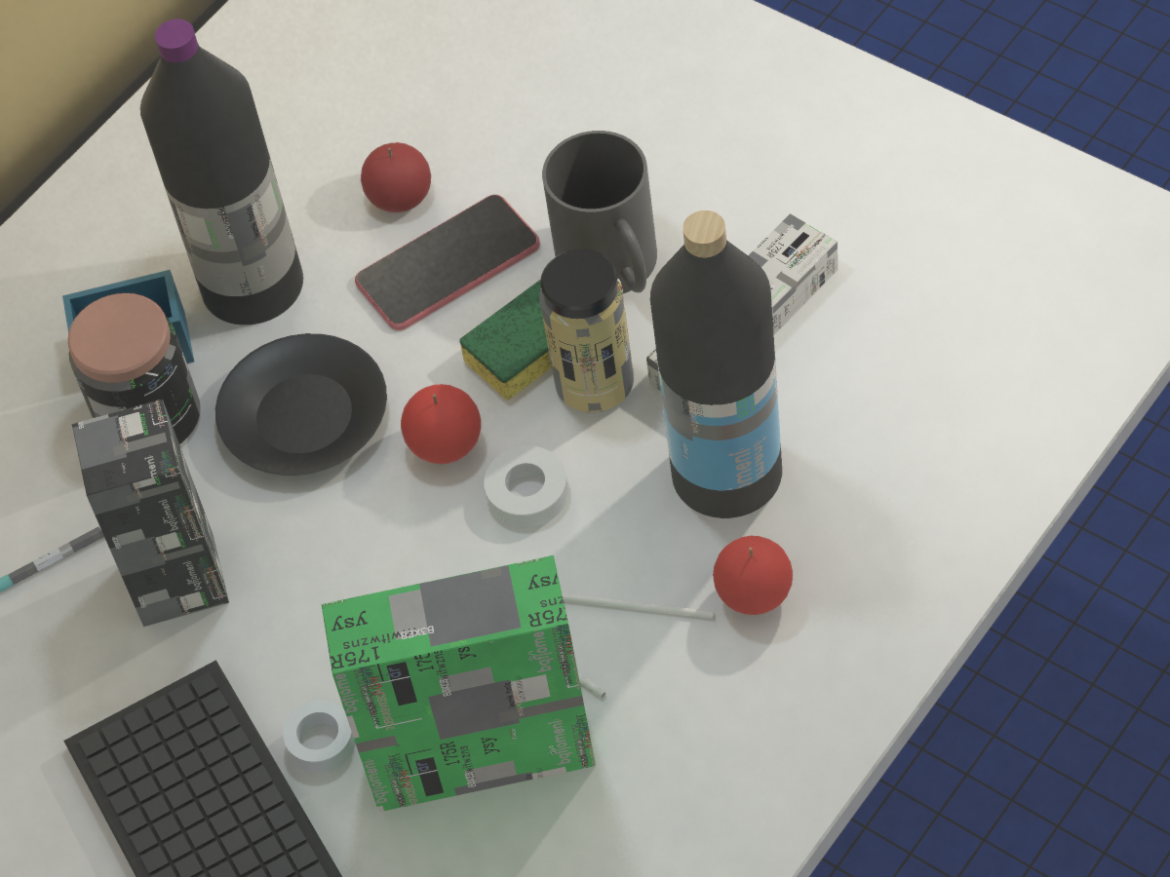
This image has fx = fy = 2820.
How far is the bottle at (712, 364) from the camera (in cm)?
209.1
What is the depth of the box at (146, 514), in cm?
207.4
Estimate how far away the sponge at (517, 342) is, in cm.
238.1
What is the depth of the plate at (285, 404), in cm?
231.9
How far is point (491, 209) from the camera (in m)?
2.403
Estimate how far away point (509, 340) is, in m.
2.294
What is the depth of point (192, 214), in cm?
225.2
